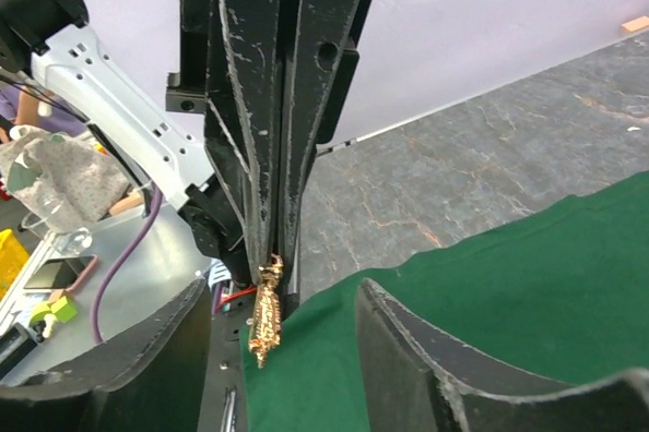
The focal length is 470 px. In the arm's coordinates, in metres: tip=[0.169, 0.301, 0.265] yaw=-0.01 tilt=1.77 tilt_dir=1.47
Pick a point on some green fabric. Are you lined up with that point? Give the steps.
Green fabric: at (603, 287)
Where the gripper would land if lowered vertically: below the picture
Gap right in the picture ≈ 0.168 m
Gap up in the picture ≈ 0.158 m
Picture right, in the arm's axes = (cos(yaw), sin(yaw)) = (cos(-0.01), sin(-0.01)) = (1.000, -0.010)
Picture up, in the arm's axes = (-sin(yaw), cos(yaw)) = (0.010, 1.000)
Move = gap right * picture right + gap up * picture up = 0.168 * (1.000, -0.010) + 0.158 * (0.010, 1.000) = (0.170, 0.156) m
Goal = tip + move = (0.169, 0.301) + (0.170, 0.156) = (0.339, 0.457) m
Length of the move = sqrt(0.170^2 + 0.156^2) = 0.231 m
Lined up (within 0.02 m)? 0.231 >= 0.02, so no
